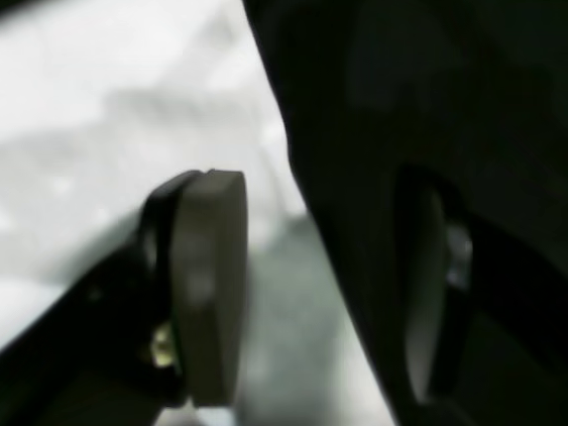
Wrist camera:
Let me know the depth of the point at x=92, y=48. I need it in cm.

~13.1 cm

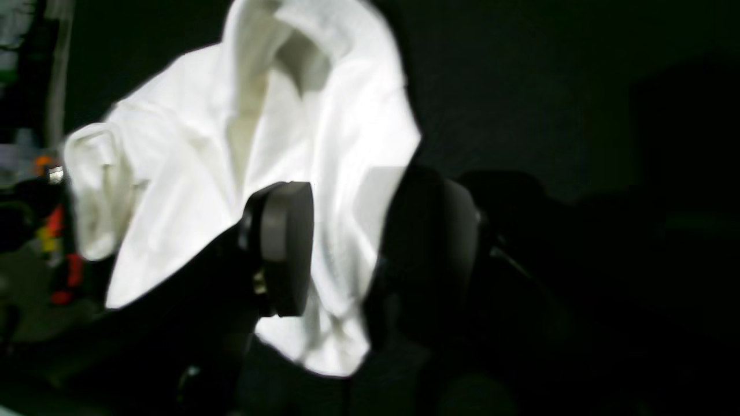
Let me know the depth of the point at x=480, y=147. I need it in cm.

~13.4 cm

